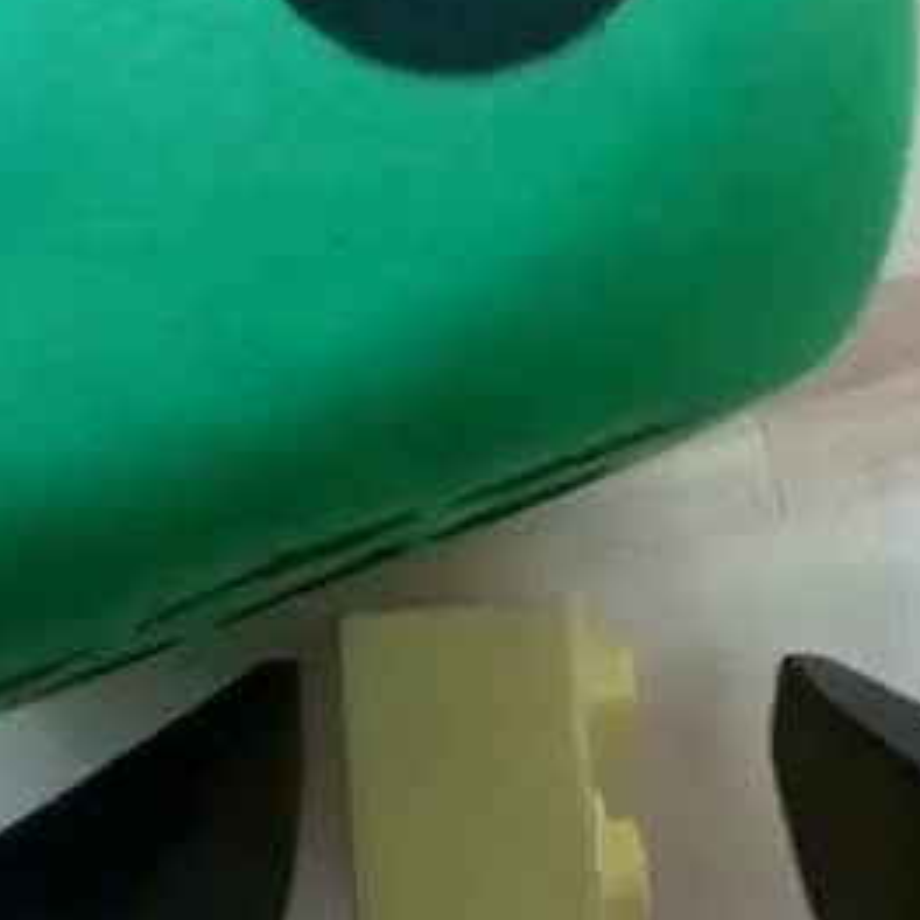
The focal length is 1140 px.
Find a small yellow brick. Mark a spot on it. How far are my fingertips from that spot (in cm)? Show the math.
Where the fingertips would meet: pixel (552, 702), depth ≈ 11.0 cm
Small yellow brick: pixel (466, 809), depth ≈ 8.8 cm
Forward = object depth − fingertip depth = 8.8 − 11.0 = -2.2 cm
Right of the fingertips ≈ -0.9 cm
Down from the fingertips ≈ 0.5 cm
Distance = √(forward² + right² + down²) = √((-2.2)² + (-0.9)² + 0.5²) = 2.4 cm
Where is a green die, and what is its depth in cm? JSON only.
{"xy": [89, 250], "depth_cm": 4.2}
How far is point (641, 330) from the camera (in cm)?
4.9
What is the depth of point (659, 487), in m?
0.122
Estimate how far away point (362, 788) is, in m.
0.088
